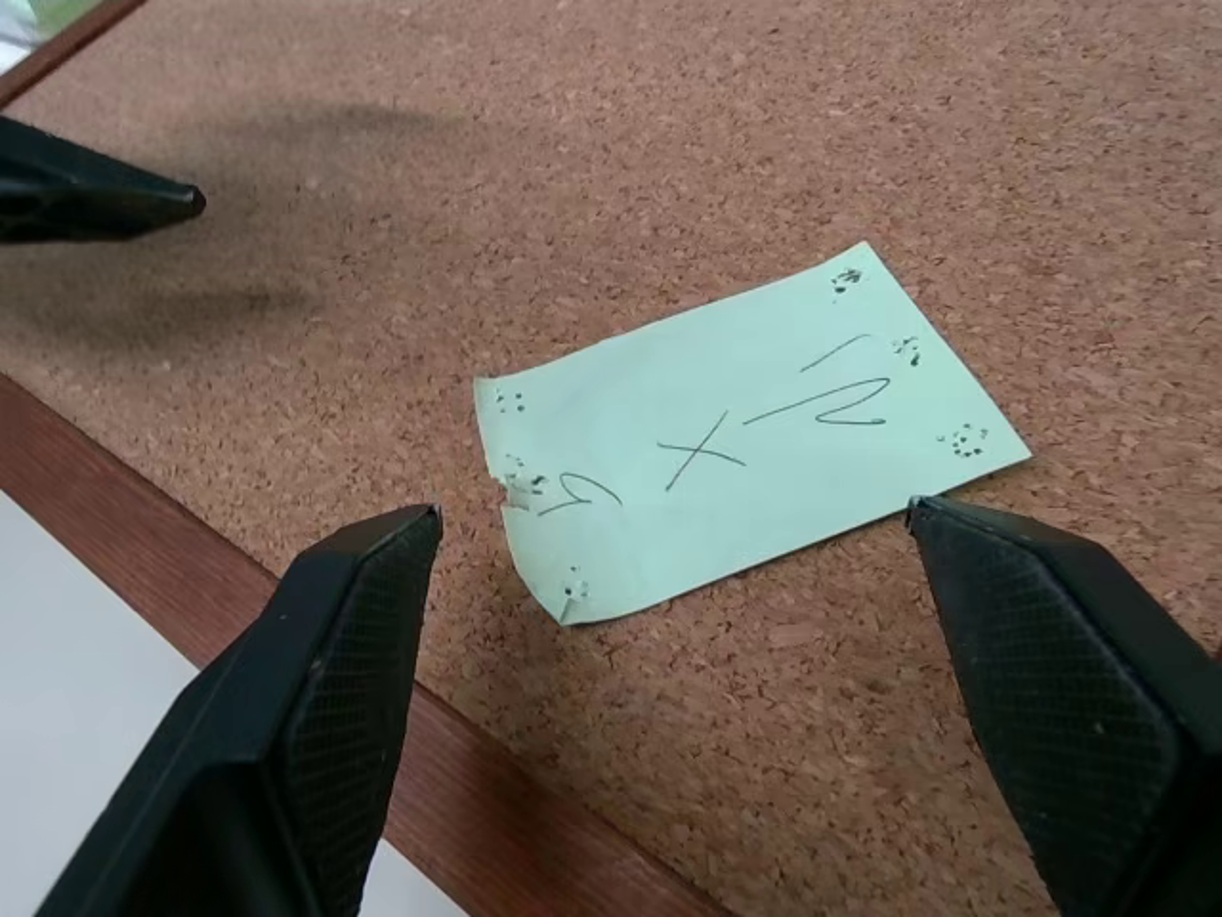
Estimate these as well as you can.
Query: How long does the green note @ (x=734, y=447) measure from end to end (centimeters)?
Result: 7.7
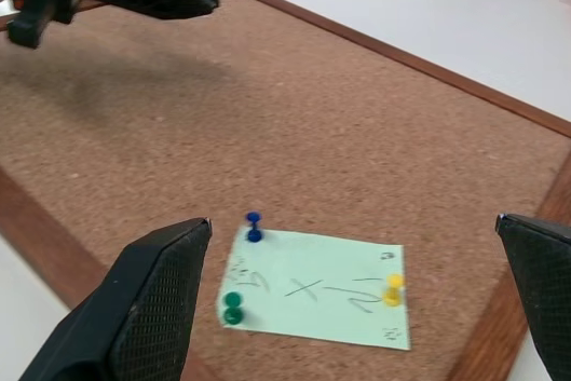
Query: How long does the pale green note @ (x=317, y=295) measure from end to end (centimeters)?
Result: 7.5
